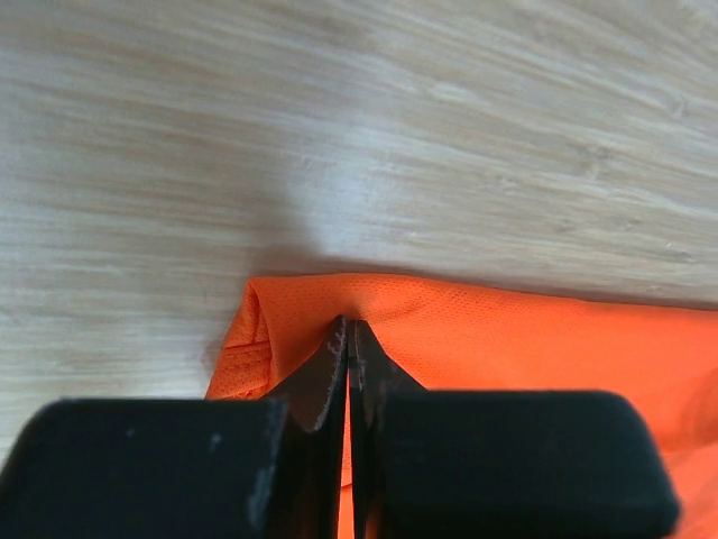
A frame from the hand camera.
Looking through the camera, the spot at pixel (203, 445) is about 32 millimetres away.
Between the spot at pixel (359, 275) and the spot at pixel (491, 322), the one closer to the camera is the spot at pixel (359, 275).
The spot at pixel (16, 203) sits 100 millimetres from the camera.
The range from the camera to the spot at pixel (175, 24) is 93 millimetres.
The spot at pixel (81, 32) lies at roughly 88 millimetres from the camera.
